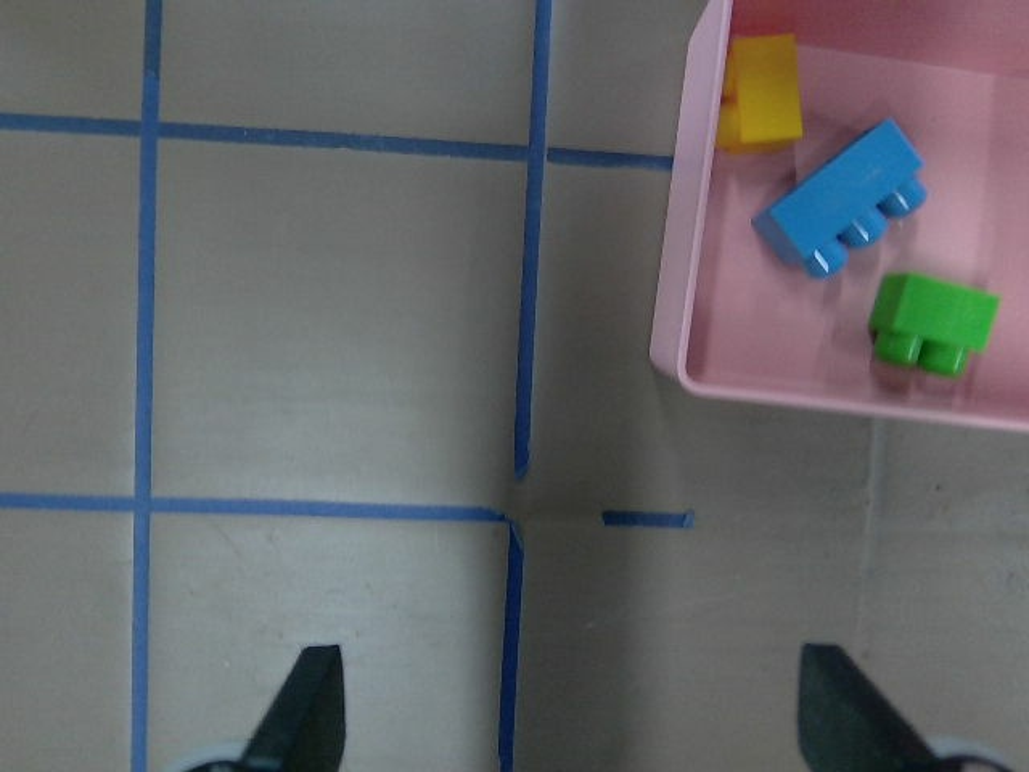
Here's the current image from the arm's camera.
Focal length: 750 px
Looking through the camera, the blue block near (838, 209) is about 45.1 centimeters away.
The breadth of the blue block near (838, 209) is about 5.6 centimeters.
